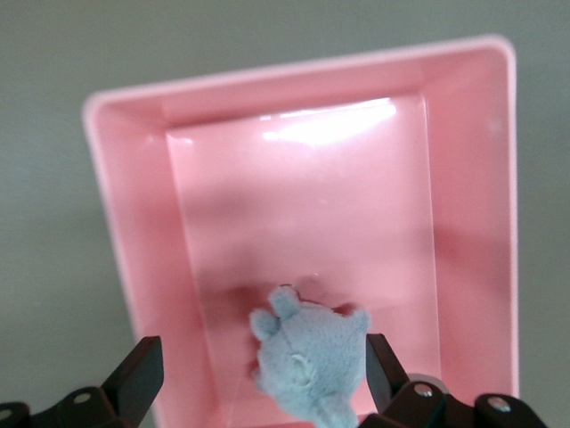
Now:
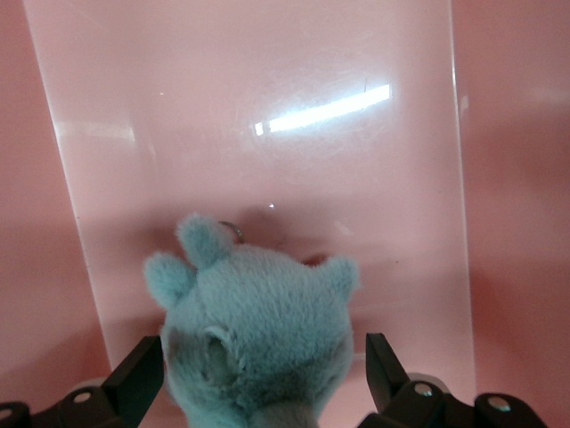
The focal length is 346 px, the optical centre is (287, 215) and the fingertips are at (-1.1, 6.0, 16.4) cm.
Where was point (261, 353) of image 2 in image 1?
[323, 369]
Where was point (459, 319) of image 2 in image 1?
[432, 343]
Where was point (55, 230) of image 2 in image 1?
[185, 296]
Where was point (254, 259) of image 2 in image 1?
[314, 314]
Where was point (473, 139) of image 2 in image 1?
[438, 229]
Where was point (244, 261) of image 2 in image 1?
[309, 316]
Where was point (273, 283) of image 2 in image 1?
[326, 329]
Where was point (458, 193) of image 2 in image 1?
[431, 265]
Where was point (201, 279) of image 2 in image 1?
[284, 326]
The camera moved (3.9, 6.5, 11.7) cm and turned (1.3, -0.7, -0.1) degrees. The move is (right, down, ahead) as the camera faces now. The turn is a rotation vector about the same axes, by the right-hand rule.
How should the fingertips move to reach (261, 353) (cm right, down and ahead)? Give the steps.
Same point in image 1: (323, 369)
Lens distortion: small
Corrected for the turn = (323, 369) rotated by (-1.3, 0.7, 0.1) degrees = (327, 379)
Parallax in x = 327 − 261 = 66 px
Pixels from centre = 327 − 287 = 40 px
Depth = (focal length × move right − pixels from centre × move ahead) ÷ parallax = (346 × 3.9 − 40 × 11.7) ÷ 66 = (1349.4 − 468) ÷ 66 = 881.4 ÷ 66 = 13.4 cm
Right of the camera = (x − centre x) × depth ÷ focal length = (261 − 287) × 13.4 ÷ 346 = -1.0 cm
Down from the camera = (y − centre y) × depth ÷ focal length = (353 − 215) × 13.4 ÷ 346 = 5.3 cm
From the fingertips = (right, down, depth) − fingertips = (-1.0, 5.3, 13.4) − (-1.1, 6.0, 16.4) = (0.1, -0.7, -3.0) cm
Would the fingertips close on that exact spot? maybe
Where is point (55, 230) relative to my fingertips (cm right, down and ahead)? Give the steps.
Same point in image 1: (185, 296)
Lens distortion: small
Corrected for the turn = (185, 296) rotated by (-1.3, 0.7, 0.1) degrees = (189, 304)
Parallax in x = 189 − 55 = 134 px
Pixels from centre = 189 − 287 = -98 px
Depth = (focal length × move right − pixels from centre × move ahead) ÷ parallax = (346 × 3.9 − (-98) × 11.7) ÷ 134 = (1349.4 − (-1146.6)) ÷ 134 = 2496 ÷ 134 = 18.6 cm
Right of the camera ≈ -12.6 cm
Down from the camera ≈ 0.8 cm
From the fingertips = (right, down, depth) − fingertips = (-12.6, 0.8, 18.6) − (-1.1, 6.0, 16.4) = (-11.5, -5.2, 2.2) cm
Would the fingertips close on that exact spot? no
